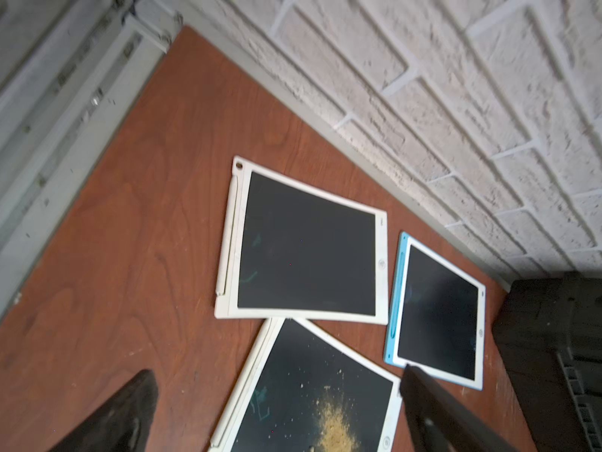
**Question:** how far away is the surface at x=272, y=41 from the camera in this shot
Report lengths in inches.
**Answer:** The camera is 12.3 inches from the surface at x=272, y=41.

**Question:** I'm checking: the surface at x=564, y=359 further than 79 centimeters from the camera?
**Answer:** No.

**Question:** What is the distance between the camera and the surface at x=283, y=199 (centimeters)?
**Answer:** It's 30.5 centimeters away.

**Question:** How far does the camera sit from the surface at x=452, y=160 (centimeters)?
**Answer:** Depth: 39.5 centimeters.

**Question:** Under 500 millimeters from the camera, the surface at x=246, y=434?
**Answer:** Yes.

